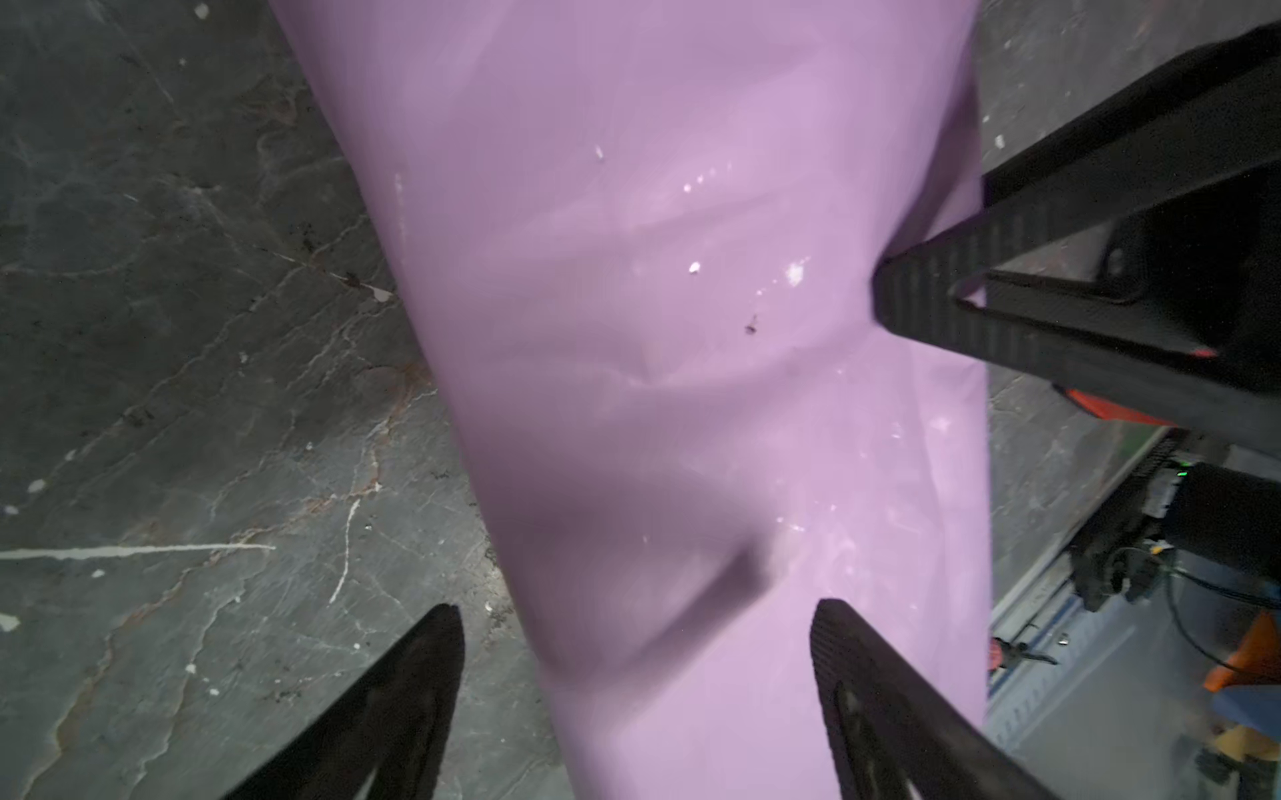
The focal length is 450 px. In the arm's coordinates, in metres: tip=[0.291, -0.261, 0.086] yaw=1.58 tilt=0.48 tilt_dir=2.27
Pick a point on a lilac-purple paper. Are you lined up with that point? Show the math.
Lilac-purple paper: pixel (647, 179)
Where the gripper would land: (633, 634)
Offset right in the image ~ -0.005 m (measured parallel to the ground, though from here the point appears right of the landing spot)
Offset up in the image ~ 0.081 m
Image right, in the arm's axes = (cos(yaw), sin(yaw)) = (cos(1.58), sin(1.58)) = (-0.009, 1.000)
Image up, in the arm's axes = (-sin(yaw), cos(yaw)) = (-1.000, -0.009)
Move = offset right * image right + offset up * image up = -0.005 * (-0.009, 1.000) + 0.081 * (-1.000, -0.009) = (-0.081, -0.006) m
Goal = tip + move = (0.291, -0.261) + (-0.081, -0.006) = (0.210, -0.267) m
Length of the move = sqrt((-0.081)**2 + (-0.006)**2) = 0.081 m
Lined up (within 0.02 m)? 0.081 >= 0.02, so no
